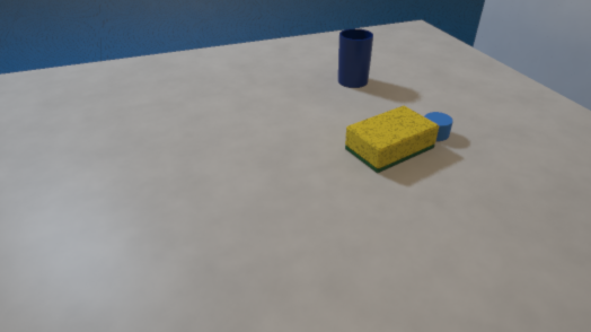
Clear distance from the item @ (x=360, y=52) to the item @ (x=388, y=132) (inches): 5
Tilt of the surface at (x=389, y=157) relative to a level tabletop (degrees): 89
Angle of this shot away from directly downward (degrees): 54
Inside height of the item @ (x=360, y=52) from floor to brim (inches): 3
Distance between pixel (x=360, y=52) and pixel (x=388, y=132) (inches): 7
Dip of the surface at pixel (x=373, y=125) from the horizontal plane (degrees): 0
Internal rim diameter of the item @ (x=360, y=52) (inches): 2
